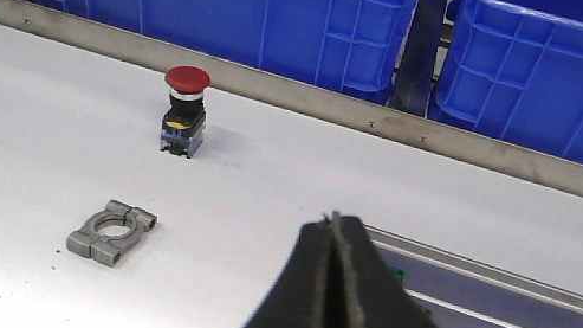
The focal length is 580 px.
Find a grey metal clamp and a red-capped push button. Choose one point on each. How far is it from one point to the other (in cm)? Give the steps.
Grey metal clamp: at (95, 245), depth ≈ 41.2 cm
Red-capped push button: at (187, 79), depth ≈ 50.8 cm
Gap across the image ≈ 12.8 cm
Depth gap = 50.8 - 41.2 = 9.6 cm
Straight-line distance = √(gap across the image² + depth gap²) = √(12.8² + 9.6²) = 16.0 cm
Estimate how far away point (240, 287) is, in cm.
42.2
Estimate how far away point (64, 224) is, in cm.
44.0
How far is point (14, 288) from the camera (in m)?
0.385
